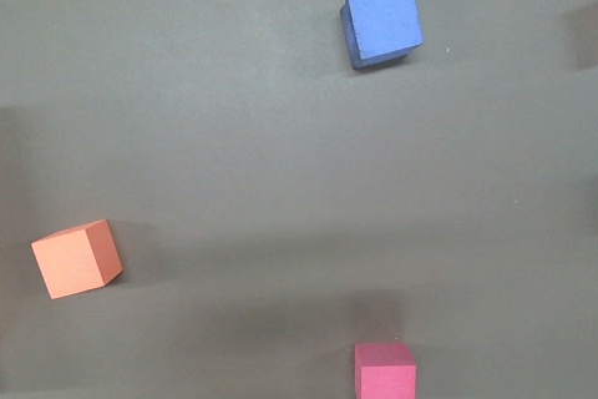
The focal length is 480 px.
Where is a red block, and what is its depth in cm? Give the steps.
Pixel: (384, 364)
Endpoints: (355, 379), (415, 379)
Span in the image = 415 − 355 = 60 px
Real span ≈ 6.4 cm
Distance = focal length × real span / span in the image = 480 × 6.4 / 60 = 51.2 cm
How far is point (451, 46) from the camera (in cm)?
49.6
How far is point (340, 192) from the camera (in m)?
0.532
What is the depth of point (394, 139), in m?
0.518
